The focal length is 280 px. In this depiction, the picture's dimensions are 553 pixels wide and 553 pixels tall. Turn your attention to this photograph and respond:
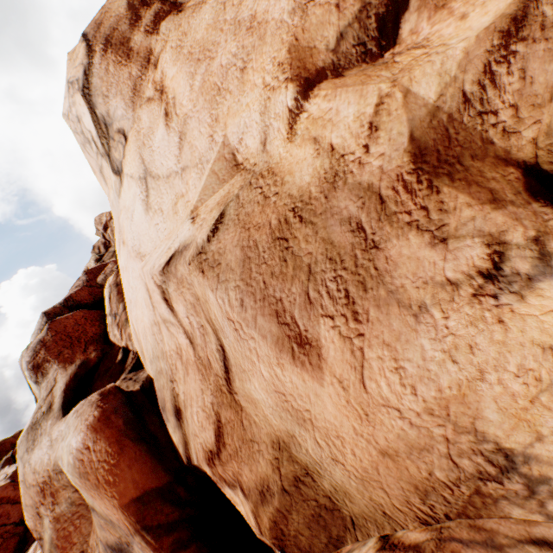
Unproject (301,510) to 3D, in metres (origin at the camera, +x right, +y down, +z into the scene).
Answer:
(0.29, 2.64, 3.12)

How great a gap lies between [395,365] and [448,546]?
4.34 ft

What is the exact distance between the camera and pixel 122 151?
21.9 feet

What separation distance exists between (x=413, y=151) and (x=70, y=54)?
13.3 metres

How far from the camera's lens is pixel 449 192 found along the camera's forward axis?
2.12 m

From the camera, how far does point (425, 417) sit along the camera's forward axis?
2.06 metres

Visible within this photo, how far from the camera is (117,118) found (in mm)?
6570

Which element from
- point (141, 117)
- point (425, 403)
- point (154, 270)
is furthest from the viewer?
point (141, 117)

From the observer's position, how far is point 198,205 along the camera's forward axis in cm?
401

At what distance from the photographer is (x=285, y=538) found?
3176 millimetres

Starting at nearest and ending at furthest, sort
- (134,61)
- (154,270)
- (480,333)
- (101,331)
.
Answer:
(480,333) → (154,270) → (134,61) → (101,331)

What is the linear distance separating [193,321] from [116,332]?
311 inches

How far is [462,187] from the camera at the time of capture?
2109mm

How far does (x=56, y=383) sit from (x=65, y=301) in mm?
5733

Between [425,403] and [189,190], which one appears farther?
[189,190]

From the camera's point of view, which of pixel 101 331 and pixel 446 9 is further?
pixel 101 331

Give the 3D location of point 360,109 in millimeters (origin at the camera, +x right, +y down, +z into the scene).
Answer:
(812, -1611, 2664)

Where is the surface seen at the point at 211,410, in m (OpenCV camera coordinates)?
(-0.88, 1.81, 3.72)

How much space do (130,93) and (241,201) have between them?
205 inches

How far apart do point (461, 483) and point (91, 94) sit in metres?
10.1

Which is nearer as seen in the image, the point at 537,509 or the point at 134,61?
the point at 537,509

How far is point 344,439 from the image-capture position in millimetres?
2545

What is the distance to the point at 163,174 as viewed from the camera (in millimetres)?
5180
